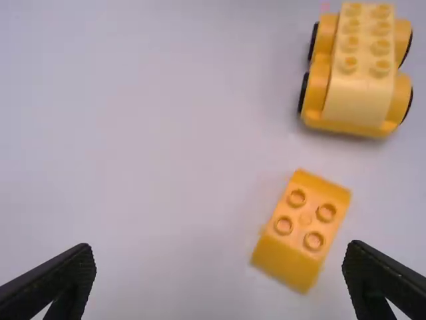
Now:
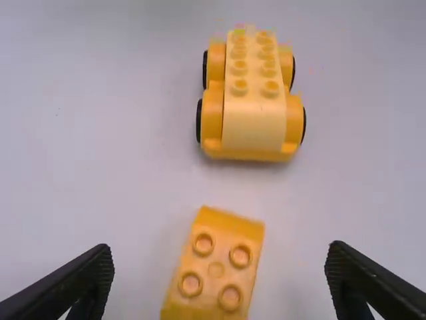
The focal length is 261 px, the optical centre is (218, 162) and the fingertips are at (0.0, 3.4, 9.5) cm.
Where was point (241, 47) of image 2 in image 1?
[355, 22]
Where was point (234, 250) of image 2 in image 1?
[322, 207]
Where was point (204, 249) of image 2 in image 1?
[297, 202]
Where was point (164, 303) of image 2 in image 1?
[261, 235]
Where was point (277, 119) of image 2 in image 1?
[382, 98]
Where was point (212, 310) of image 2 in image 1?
[299, 246]
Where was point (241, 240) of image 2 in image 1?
[329, 200]
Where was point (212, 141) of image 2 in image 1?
[313, 112]
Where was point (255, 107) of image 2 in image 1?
[362, 84]
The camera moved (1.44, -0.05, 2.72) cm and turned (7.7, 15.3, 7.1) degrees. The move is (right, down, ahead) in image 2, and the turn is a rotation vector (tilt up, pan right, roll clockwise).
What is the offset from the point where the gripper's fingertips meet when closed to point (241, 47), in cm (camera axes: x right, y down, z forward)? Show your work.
Match in image 1: (355, 22)
Lens distortion: small
With the camera's turn undone = (355, 22) rotated by (-7.7, -15.3, -7.1) degrees = (257, 64)
Shift in y = 64 - 47 = 17 px
Pixels from centre = 64 - 162 = -98 px
Depth = (focal length * move down - pixels from centre * move ahead) / shift = (261 * (-0.05) - (-98) * 2.72) / 17 = (-13.05 - (-266.56)) / 17 = 253.51 / 17 = 14.9 cm
Right of the camera = (x - centre x) * depth / focal length = (241 - 218) * 14.9 / 261 = 1.3 cm
Down from the camera = (y - centre y) * depth / focal length = (47 - 162) * 14.9 / 261 = -6.6 cm
Offset = (right, down, depth) - fingertips = (1.3, -6.6, 14.9) - (0.0, 3.4, 9.5) = (1.3, -10.0, 5.4) cm
Would closing now pinch that exact spot? no
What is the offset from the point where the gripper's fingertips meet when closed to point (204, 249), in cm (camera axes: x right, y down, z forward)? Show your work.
Match in image 1: (297, 202)
Lens distortion: small
With the camera's turn undone = (297, 202) rotated by (-7.7, -15.3, -7.1) degrees = (233, 231)
Shift in x = 233 - 204 = 29 px
Pixels from centre = 233 - 218 = 15 px
Depth = (focal length * move right - pixels from centre * move ahead) / shift = (261 * 1.44 - 15 * 2.72) / 29 = (375.84 - 40.8) / 29 = 335.04 / 29 = 11.6 cm
Right of the camera = (x - centre x) * depth / focal length = (204 - 218) * 11.6 / 261 = -0.6 cm
Down from the camera = (y - centre y) * depth / focal length = (249 - 162) * 11.6 / 261 = 3.9 cm
Offset = (right, down, depth) - fingertips = (-0.6, 3.9, 11.6) - (0.0, 3.4, 9.5) = (-0.6, 0.5, 2.1) cm
Would closing now pinch that exact spot? no
